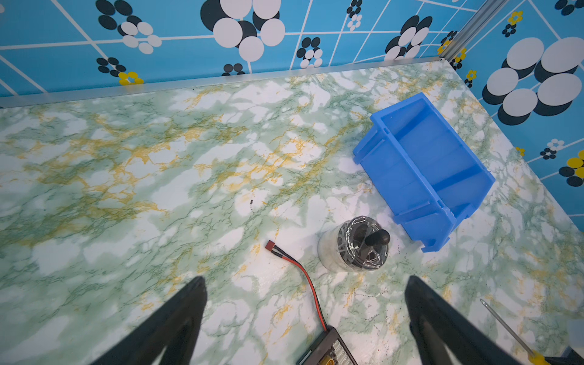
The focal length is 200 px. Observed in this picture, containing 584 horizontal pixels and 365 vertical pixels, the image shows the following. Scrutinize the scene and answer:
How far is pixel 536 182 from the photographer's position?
0.59 metres

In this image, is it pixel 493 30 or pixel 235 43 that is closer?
pixel 235 43

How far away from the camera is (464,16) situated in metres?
0.66

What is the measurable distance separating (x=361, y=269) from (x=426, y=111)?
0.33 metres

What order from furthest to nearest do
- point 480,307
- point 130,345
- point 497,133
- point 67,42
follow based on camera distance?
point 497,133, point 480,307, point 67,42, point 130,345

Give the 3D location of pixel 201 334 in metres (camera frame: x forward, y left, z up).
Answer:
(0.268, 0.133, -0.202)

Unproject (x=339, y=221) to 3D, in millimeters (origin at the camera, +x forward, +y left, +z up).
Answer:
(384, -70, -89)

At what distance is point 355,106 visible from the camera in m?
0.52

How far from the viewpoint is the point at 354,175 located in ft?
1.42

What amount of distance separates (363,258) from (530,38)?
809mm

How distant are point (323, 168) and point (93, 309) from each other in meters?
0.38

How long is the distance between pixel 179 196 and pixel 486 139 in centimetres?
80.5

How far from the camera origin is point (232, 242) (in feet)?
1.05

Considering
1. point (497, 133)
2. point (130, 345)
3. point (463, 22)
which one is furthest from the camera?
point (463, 22)

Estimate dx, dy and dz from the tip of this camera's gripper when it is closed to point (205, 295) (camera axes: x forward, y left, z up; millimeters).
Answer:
(6, 47, -7)

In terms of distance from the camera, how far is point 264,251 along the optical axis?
12.91 inches

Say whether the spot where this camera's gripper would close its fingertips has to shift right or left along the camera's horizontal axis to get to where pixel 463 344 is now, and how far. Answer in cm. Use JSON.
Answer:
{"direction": "right", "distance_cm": 4.8}

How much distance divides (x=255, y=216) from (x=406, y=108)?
0.34 meters

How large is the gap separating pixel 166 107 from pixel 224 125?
0.353ft

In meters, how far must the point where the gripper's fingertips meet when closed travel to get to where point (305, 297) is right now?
0.26

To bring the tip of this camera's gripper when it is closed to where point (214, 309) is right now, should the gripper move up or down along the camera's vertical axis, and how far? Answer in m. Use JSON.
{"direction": "down", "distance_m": 0.129}

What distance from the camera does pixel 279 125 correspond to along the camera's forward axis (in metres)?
0.43

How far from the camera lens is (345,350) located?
0.29 m

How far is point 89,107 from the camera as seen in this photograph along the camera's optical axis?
34.2 centimetres

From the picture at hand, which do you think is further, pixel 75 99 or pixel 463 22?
pixel 463 22

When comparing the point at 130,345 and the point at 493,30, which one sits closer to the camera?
the point at 130,345

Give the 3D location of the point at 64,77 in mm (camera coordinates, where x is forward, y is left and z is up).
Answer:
(345, 404, 146)
